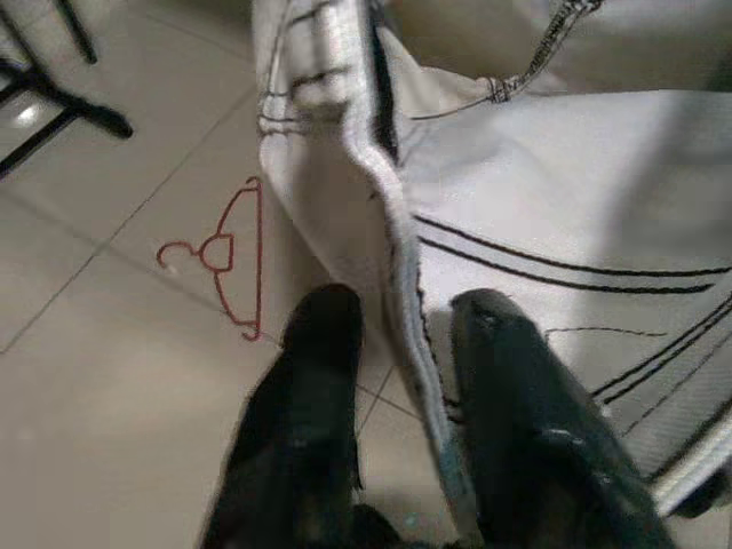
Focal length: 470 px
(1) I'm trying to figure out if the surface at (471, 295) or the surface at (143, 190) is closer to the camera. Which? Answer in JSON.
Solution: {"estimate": "surface at (471, 295)"}
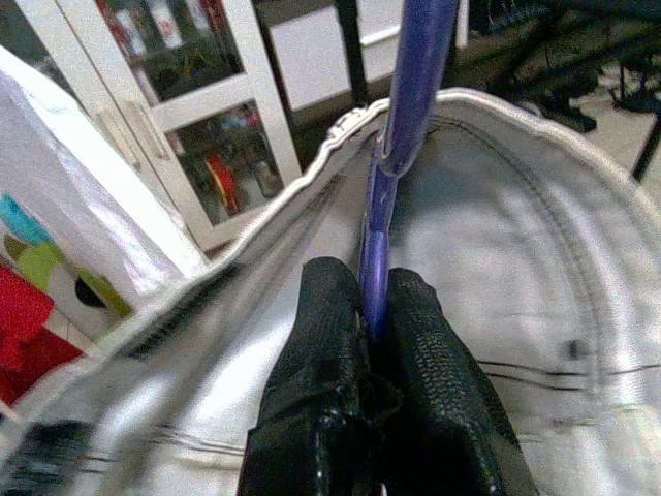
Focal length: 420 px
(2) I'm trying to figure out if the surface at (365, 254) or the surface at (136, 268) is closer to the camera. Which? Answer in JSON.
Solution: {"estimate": "surface at (365, 254)"}
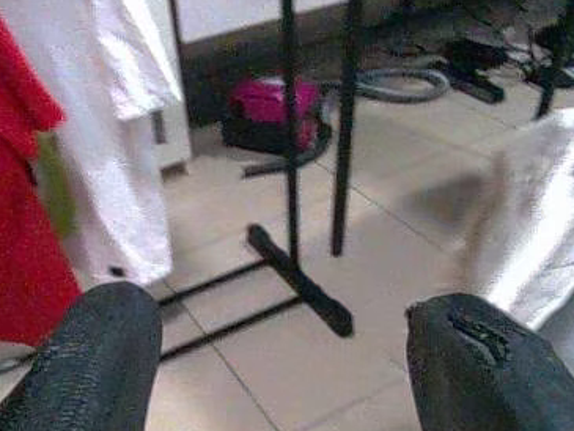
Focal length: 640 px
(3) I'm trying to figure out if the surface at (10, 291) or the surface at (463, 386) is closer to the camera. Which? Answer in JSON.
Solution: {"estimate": "surface at (463, 386)"}
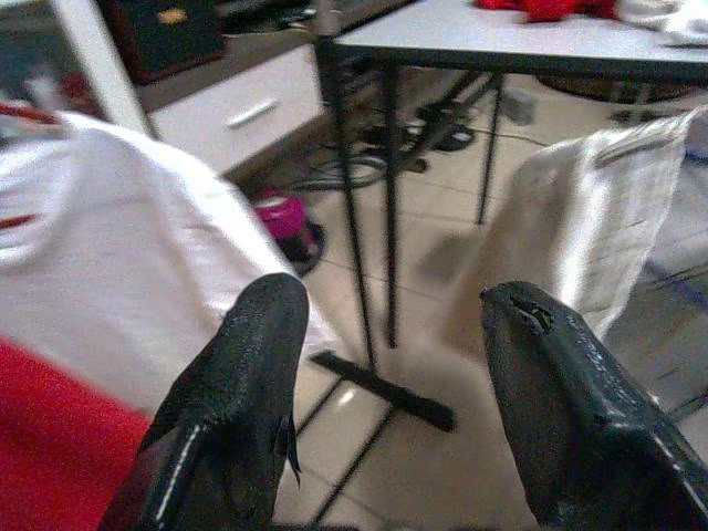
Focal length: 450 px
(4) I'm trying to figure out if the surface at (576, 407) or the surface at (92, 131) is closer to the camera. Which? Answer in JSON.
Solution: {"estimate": "surface at (576, 407)"}
